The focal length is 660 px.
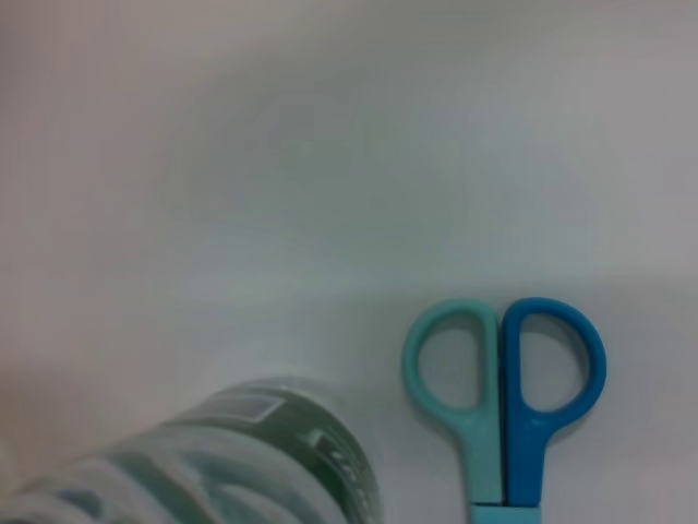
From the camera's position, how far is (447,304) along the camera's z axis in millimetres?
186

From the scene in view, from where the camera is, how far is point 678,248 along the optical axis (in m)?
0.183

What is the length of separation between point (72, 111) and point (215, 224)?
2.21 inches

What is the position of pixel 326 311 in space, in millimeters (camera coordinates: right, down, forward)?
(-4, 14, 192)

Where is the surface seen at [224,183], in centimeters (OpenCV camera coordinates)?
(-3.5, -2.4, 19.7)

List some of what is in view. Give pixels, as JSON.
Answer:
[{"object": "green label", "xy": [229, 464]}]

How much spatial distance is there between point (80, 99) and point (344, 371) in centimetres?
11.4

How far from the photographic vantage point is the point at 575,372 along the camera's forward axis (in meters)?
0.184

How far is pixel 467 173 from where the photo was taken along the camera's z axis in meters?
0.190

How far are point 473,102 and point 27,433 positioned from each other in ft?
0.533

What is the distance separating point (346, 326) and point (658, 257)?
8.8 cm

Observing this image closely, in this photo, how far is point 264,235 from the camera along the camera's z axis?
19.5cm

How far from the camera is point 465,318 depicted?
0.188 metres

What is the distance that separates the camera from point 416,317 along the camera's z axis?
0.189m

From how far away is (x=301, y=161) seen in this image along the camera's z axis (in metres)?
0.195
